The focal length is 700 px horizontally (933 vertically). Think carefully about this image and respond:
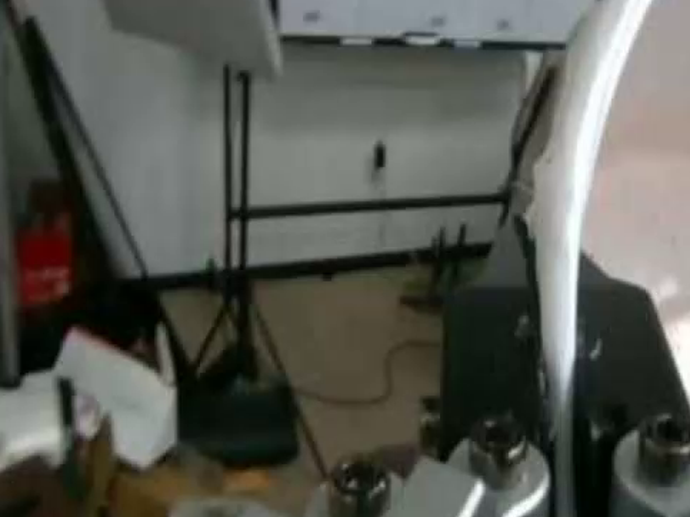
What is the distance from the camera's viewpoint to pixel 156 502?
5.858 ft

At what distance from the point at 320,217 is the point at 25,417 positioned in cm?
204.8

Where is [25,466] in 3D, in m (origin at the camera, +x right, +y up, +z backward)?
(-0.410, -0.205, -0.991)

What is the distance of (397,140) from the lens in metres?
3.127

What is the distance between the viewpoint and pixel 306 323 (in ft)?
9.479

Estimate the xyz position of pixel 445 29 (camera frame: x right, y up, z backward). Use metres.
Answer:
(0.420, 0.709, -2.860)

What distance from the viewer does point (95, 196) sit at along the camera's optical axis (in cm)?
288.5

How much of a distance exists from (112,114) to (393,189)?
115.9 centimetres

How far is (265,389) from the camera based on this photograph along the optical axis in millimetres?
2263

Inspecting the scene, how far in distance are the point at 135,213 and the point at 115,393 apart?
120.9 centimetres

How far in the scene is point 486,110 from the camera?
3211 mm

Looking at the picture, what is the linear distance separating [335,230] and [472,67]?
82.8 centimetres

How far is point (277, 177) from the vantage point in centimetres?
303.2

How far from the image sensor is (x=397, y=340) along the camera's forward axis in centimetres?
284.3

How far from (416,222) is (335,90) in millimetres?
611

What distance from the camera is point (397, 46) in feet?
9.279

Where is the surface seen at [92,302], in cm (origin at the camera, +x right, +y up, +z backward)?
(-83.8, -11.4, -255.2)

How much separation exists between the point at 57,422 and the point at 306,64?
193.5cm
